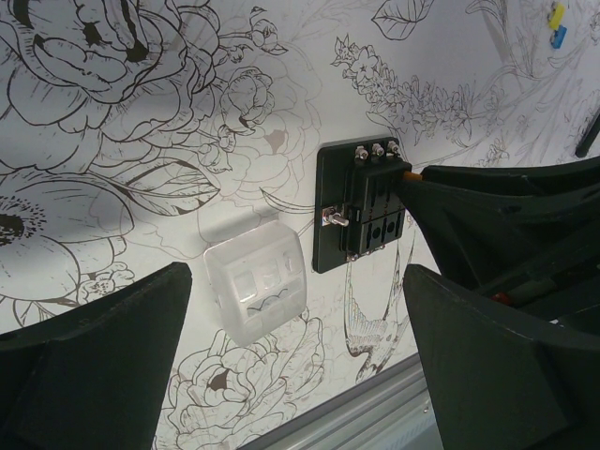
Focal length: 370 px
The translucent plastic cover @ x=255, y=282 sits 19.0 cm from the camera.
The fuse box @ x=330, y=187 sits 22.5 cm from the camera.
Laterally, the fuse box lies away from the gripper tips by 2.5 cm to the right.
